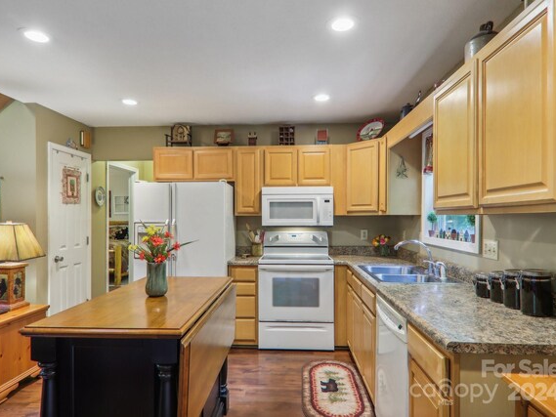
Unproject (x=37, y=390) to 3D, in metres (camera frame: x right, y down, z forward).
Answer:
(-1.91, 1.45, 2.51)

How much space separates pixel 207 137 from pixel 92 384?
317 cm

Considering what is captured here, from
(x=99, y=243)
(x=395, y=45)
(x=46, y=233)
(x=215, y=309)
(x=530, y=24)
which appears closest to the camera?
(x=530, y=24)

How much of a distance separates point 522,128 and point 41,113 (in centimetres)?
401

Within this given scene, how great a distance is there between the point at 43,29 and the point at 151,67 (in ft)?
2.32

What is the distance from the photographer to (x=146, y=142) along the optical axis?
4.13 m

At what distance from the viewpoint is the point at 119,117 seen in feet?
12.2

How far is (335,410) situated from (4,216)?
11.7ft

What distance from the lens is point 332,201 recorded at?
11.7ft

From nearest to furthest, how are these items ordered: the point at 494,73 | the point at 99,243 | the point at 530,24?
the point at 530,24 < the point at 494,73 < the point at 99,243

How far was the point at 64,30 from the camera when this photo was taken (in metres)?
1.94

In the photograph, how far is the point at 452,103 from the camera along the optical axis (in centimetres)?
173

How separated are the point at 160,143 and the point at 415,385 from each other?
3778mm

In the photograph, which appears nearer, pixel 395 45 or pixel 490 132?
pixel 490 132

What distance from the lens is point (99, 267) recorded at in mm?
4327

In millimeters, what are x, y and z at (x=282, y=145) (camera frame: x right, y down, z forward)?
(55, -760, 3847)

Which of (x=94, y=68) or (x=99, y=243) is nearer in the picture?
(x=94, y=68)

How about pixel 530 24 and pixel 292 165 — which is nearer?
pixel 530 24

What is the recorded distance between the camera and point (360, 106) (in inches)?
134

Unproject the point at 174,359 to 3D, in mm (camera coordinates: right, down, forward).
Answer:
(-408, 594, 1251)

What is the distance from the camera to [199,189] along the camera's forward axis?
3.35 m

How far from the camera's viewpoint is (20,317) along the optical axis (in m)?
2.44

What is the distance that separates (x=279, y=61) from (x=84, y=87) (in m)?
1.81
